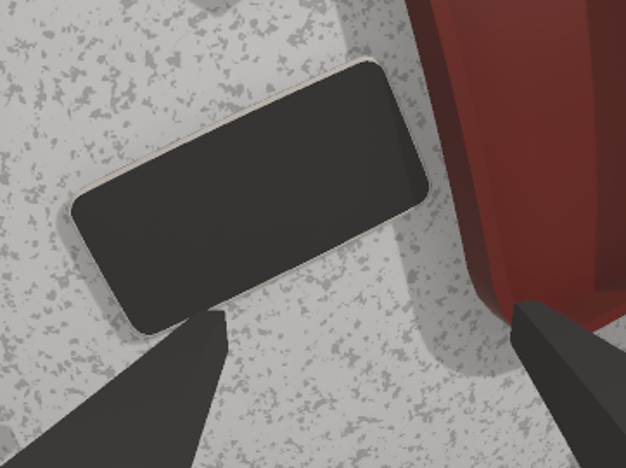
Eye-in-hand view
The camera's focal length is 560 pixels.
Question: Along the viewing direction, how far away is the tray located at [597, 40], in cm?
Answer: 25.3 centimetres.

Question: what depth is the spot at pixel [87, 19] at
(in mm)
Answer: 207 millimetres.

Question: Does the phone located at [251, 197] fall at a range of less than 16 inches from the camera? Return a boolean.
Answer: True

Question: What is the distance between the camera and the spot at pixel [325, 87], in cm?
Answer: 22.7 centimetres.

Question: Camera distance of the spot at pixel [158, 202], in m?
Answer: 0.224 metres.

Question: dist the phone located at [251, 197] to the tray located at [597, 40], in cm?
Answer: 19.6 centimetres.

